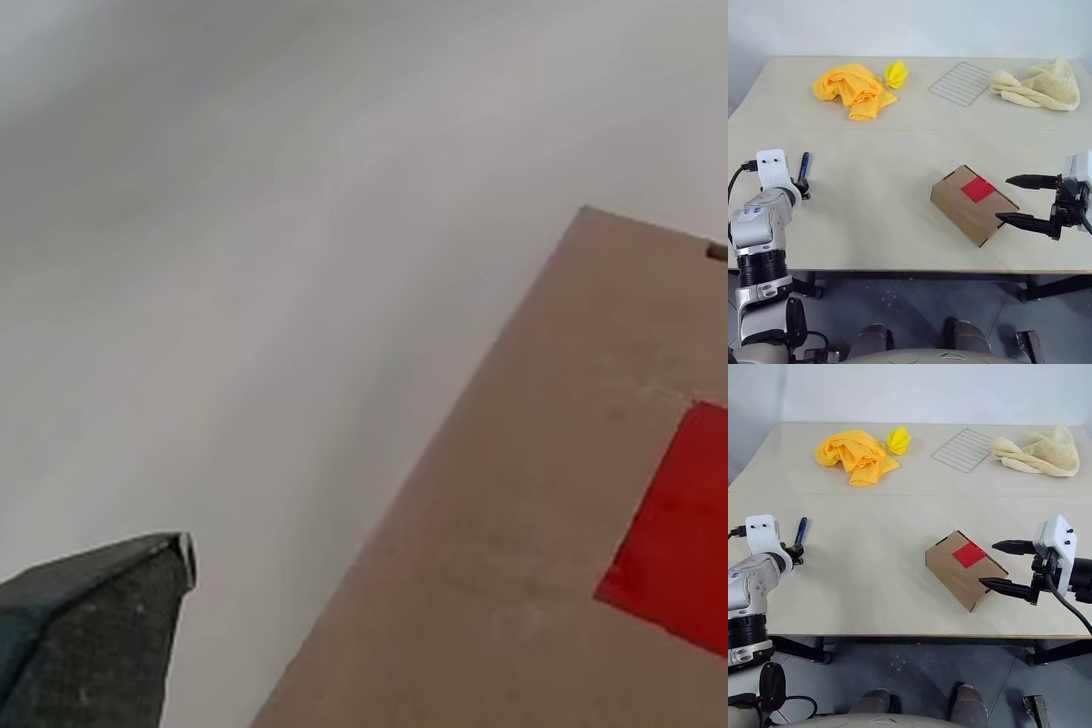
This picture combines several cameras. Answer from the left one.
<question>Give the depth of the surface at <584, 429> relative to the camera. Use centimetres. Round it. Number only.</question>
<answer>17</answer>
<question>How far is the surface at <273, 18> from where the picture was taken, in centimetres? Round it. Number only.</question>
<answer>40</answer>
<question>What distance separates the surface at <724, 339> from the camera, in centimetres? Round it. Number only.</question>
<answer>19</answer>
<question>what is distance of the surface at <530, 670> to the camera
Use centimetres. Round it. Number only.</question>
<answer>14</answer>
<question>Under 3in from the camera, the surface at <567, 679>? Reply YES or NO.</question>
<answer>NO.</answer>
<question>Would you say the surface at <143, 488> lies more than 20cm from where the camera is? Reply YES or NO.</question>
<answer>YES.</answer>
